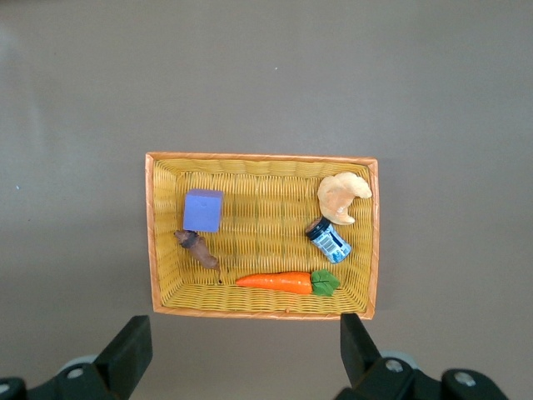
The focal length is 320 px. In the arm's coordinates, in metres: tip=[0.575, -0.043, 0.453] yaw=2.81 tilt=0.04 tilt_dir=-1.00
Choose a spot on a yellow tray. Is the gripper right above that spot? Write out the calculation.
Yellow tray: at (271, 202)
Going straight down, the gripper lands at: (268, 211)
Gap right in the image ≈ 0.006 m
Gap up in the image ≈ 0.018 m
Image right, in the arm's axes = (cos(yaw), sin(yaw)) = (cos(2.81), sin(2.81)) = (-0.946, 0.326)
Image up, in the arm's axes = (-sin(yaw), cos(yaw)) = (-0.326, -0.946)
Move = gap right · image right + gap up · image up = 0.006 · (-0.946, 0.326) + 0.018 · (-0.326, -0.946) = (-0.012, -0.015) m
Target = tip + move = (0.575, -0.043) + (-0.012, -0.015) = (0.563, -0.058) m
Length of the move = √((-0.012)² + (-0.015)²) = 0.019 m
Lined up (within 0.02 m)? 0.019 < 0.02, so yes
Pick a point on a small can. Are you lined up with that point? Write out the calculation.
Small can: at (321, 231)
Going straight down, the gripper lands at: (268, 211)
Gap right in the image ≈ 0.094 m
Gap up in the image ≈ -0.031 m
Image right, in the arm's axes = (cos(yaw), sin(yaw)) = (cos(2.81), sin(2.81)) = (-0.946, 0.326)
Image up, in the arm's axes = (-sin(yaw), cos(yaw)) = (-0.326, -0.946)
Move = gap right · image right + gap up · image up = 0.094 · (-0.946, 0.326) + (-0.031) · (-0.326, -0.946) = (-0.079, 0.060) m
Target = tip + move = (0.575, -0.043) + (-0.079, 0.060) = (0.496, 0.017) m
Length of the move = √((-0.079)² + 0.060²) = 0.099 m
Lined up (within 0.02 m)? 0.099 ≥ 0.02, so no
